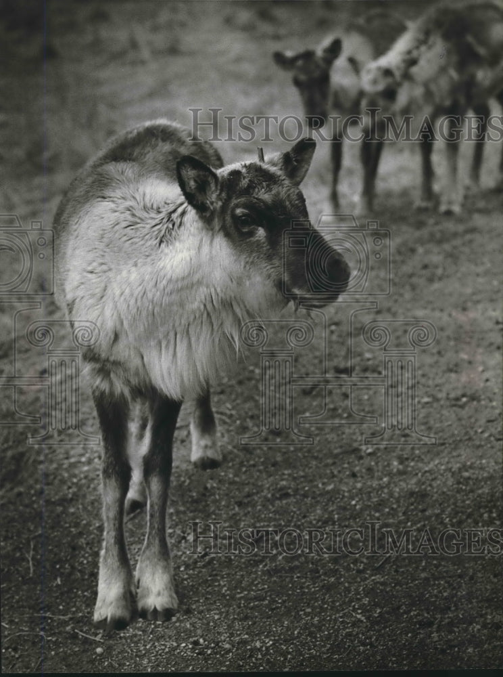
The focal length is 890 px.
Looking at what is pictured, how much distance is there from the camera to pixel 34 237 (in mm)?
6215

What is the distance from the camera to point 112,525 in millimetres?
3752

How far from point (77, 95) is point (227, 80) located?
3.51 ft

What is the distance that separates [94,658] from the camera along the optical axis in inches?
149

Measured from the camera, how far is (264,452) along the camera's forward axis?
15.2ft

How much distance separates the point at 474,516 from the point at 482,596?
1.41 ft

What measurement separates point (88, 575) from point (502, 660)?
1.88m

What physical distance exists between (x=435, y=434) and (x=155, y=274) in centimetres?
193

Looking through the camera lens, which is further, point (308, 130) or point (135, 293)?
point (308, 130)

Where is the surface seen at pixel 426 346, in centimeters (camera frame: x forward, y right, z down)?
(512, 101, 5)

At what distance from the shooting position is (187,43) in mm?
6156

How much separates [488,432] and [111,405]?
1986 mm

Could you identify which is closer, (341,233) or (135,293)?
(135,293)

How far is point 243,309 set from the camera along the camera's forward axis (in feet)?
11.2

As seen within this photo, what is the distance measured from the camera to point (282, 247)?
10.8 feet

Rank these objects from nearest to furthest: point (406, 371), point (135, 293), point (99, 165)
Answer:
1. point (135, 293)
2. point (99, 165)
3. point (406, 371)

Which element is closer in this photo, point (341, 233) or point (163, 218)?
point (163, 218)

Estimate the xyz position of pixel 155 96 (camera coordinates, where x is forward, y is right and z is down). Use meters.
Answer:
(6.33, -0.69, -1.72)

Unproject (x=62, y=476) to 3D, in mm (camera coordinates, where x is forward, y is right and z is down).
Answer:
(4617, -981, 718)

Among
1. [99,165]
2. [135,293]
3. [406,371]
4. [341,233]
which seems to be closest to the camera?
[135,293]

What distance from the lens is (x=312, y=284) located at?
10.8 feet

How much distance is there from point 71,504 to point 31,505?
0.25 metres

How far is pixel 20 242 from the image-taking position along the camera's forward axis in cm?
589
